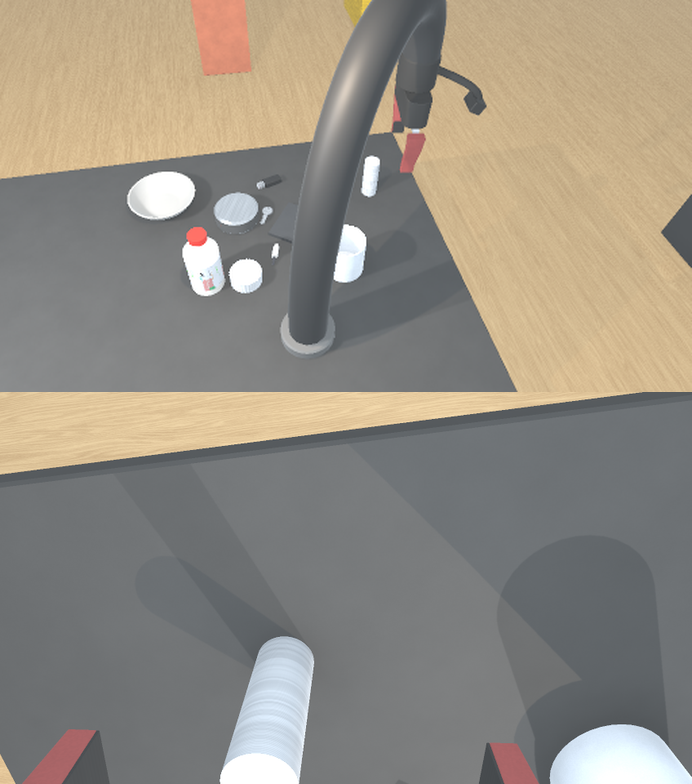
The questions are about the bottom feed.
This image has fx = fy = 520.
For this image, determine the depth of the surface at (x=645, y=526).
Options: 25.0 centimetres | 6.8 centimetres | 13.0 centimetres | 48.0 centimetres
25.0 centimetres
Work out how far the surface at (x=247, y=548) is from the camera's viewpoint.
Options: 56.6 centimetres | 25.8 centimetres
25.8 centimetres
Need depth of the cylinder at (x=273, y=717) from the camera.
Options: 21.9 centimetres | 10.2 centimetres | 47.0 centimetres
21.9 centimetres
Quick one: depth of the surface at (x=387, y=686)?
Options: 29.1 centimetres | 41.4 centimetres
29.1 centimetres
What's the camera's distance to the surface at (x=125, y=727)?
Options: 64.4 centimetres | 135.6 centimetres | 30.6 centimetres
30.6 centimetres
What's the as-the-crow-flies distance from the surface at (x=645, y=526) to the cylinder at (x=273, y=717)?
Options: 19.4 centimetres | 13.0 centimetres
19.4 centimetres
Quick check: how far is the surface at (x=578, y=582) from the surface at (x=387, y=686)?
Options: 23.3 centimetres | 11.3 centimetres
11.3 centimetres
